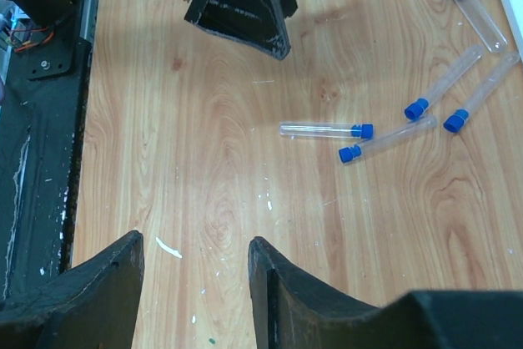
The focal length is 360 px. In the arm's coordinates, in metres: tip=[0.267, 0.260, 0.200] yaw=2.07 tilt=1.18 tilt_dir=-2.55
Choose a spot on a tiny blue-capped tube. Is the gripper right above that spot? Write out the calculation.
Tiny blue-capped tube: pixel (474, 52)
Spot straight below the gripper: (252, 276)
Error right in the image ≈ 0.207 m
Error up in the image ≈ 0.190 m
Image right, in the arm's axes = (cos(yaw), sin(yaw)) = (cos(2.07), sin(2.07)) = (-0.479, 0.878)
Image up, in the arm's axes = (-sin(yaw), cos(yaw)) = (-0.878, -0.479)
Move = error right · image right + error up · image up = 0.207 · (-0.479, 0.878) + 0.190 · (-0.878, -0.479) = (-0.266, 0.091) m
Goal = tip + move = (0.267, 0.260) + (-0.266, 0.091) = (0.001, 0.351) m
Length of the move = √((-0.266)² + 0.091²) = 0.281 m
Lined up (within 0.02 m)? 0.281 ≥ 0.02, so no
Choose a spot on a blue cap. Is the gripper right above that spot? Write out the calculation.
Blue cap: pixel (417, 108)
Spot straight below the gripper: (252, 276)
Error right in the image ≈ 0.151 m
Error up in the image ≈ 0.137 m
Image right, in the arm's axes = (cos(yaw), sin(yaw)) = (cos(2.07), sin(2.07)) = (-0.479, 0.878)
Image up, in the arm's axes = (-sin(yaw), cos(yaw)) = (-0.878, -0.479)
Move = error right · image right + error up · image up = 0.151 · (-0.479, 0.878) + 0.137 · (-0.878, -0.479) = (-0.193, 0.067) m
Goal = tip + move = (0.267, 0.260) + (-0.193, 0.067) = (0.074, 0.327) m
Length of the move = √((-0.193)² + 0.067²) = 0.204 m
Lined up (within 0.02 m)? 0.204 ≥ 0.02, so no
